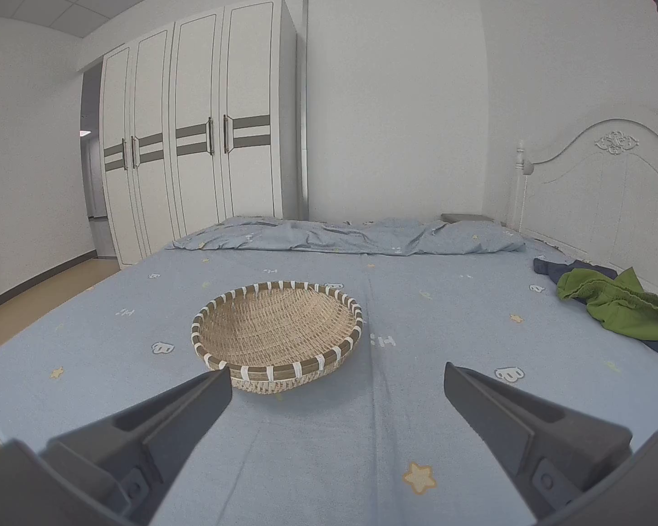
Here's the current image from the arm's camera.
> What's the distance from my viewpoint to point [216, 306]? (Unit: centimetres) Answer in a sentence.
Point [216, 306] is at a depth of 40.0 centimetres.
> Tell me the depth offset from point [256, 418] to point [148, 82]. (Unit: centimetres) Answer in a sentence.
The extra depth of point [148, 82] over point [256, 418] is 85.9 centimetres.
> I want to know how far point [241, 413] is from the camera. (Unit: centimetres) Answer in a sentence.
Point [241, 413] lies at roughly 27.0 centimetres from the camera.
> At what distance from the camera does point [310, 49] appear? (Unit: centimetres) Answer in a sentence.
From the viewpoint of this photo, point [310, 49] is 144.1 centimetres away.
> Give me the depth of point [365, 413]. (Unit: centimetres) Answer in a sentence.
Point [365, 413] has a depth from the camera of 27.5 centimetres.
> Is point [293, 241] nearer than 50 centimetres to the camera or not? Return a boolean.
False
